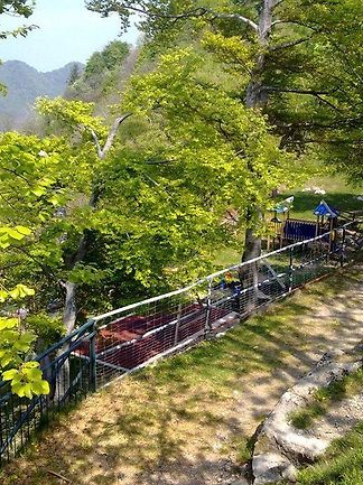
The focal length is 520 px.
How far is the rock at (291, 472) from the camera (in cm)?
541.8
